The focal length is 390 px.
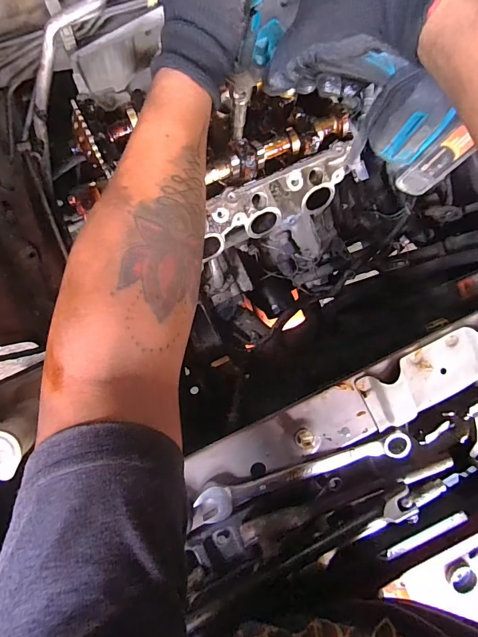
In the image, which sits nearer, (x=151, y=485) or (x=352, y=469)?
(x=151, y=485)

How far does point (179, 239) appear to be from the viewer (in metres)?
0.246

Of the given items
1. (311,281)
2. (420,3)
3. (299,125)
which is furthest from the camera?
(311,281)

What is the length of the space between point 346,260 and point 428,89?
1.491ft

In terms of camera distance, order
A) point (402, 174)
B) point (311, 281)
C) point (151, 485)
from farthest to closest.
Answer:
point (311, 281) → point (402, 174) → point (151, 485)

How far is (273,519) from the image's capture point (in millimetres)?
366

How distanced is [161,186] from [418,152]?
0.217m

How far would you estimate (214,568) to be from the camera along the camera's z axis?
1.290 feet

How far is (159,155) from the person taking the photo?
246mm

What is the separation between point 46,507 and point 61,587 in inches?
1.31

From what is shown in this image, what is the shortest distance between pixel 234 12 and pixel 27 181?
0.470 meters

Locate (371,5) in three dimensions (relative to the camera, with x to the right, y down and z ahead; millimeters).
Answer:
(81, -190, 237)

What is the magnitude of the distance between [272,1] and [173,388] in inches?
10.63

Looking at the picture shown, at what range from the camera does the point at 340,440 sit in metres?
0.408

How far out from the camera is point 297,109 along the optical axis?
1.577ft

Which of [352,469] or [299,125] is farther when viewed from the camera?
[299,125]

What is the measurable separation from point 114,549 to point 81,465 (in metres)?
0.040

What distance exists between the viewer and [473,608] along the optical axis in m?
1.416

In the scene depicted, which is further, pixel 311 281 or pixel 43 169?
pixel 311 281

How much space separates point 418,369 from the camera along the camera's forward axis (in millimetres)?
422

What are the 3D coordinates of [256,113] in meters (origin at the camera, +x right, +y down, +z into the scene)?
(0.024, -0.279, 0.530)

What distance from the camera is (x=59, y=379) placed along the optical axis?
20.7 cm

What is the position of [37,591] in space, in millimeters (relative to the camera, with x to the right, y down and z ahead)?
(-83, 113, 161)
